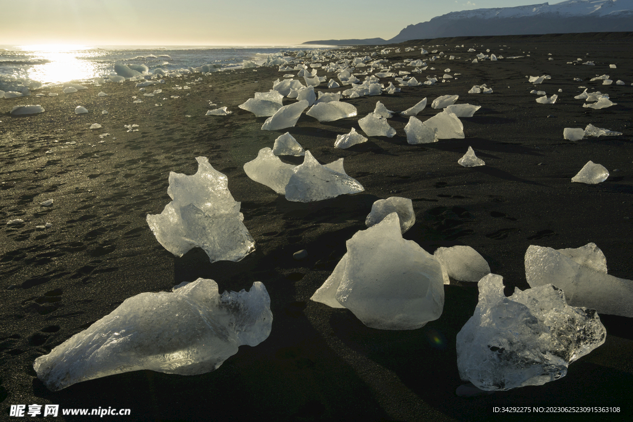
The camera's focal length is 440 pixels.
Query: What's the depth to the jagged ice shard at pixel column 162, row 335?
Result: Approximately 1.26 m.
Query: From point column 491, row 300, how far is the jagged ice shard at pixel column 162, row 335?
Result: Approximately 0.95 m.
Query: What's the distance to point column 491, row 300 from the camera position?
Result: Approximately 1.27 m.
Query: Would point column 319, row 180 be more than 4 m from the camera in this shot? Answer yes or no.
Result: No.
